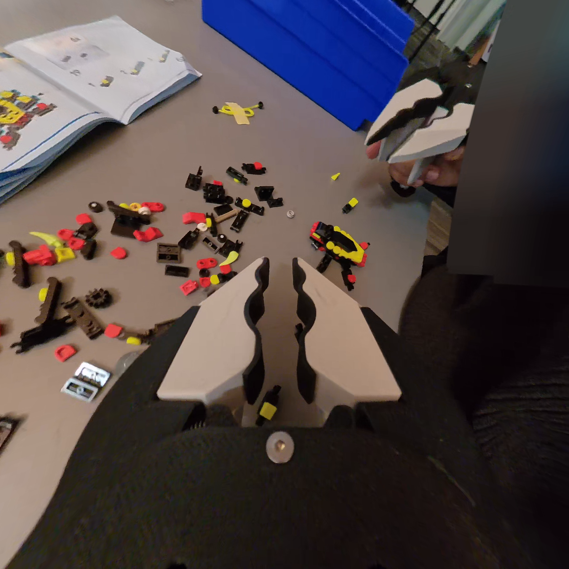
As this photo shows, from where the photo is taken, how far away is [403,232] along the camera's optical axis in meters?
0.324

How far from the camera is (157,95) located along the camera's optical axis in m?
0.233

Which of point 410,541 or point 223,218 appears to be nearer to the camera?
point 410,541

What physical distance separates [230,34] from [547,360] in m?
0.501

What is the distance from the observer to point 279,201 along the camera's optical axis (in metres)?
0.247

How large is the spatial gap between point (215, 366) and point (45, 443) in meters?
0.126

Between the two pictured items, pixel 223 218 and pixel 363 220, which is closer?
pixel 223 218

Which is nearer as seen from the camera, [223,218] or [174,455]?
[174,455]

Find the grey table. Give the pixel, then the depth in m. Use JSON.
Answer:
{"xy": [308, 148], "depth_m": 0.314}

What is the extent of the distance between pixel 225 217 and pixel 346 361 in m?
0.179

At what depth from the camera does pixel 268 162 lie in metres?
0.273

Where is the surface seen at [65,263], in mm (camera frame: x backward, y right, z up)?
(-155, -143, 14)

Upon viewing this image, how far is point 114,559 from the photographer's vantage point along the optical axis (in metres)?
0.037

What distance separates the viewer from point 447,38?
4.072 m

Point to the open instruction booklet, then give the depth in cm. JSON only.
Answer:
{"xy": [92, 76], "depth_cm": 21.4}

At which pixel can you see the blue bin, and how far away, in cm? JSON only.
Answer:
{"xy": [308, 52], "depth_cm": 32.0}

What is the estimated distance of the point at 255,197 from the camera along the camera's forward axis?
9.59 inches

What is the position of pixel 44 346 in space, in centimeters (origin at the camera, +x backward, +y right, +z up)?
(-13.5, -13.6, -3.5)

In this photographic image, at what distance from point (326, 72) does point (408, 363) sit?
1.341 ft

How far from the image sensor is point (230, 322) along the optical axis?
0.287 ft
